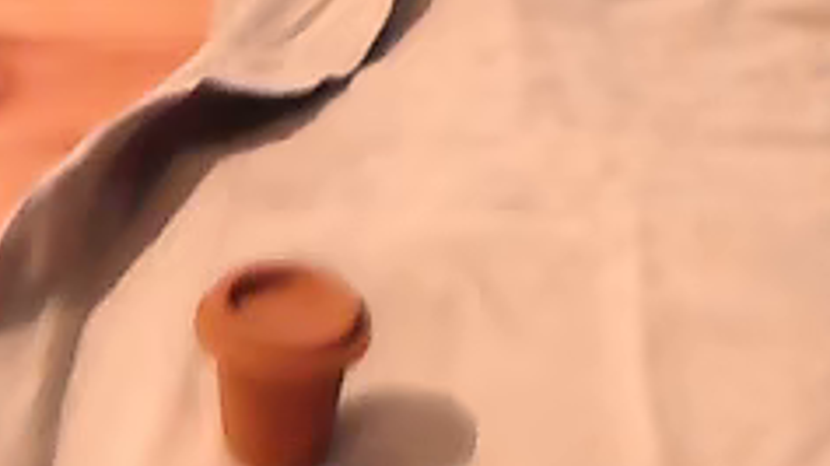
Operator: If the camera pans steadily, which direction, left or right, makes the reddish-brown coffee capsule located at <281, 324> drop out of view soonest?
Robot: right
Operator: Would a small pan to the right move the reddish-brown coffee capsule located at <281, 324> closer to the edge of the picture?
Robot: yes
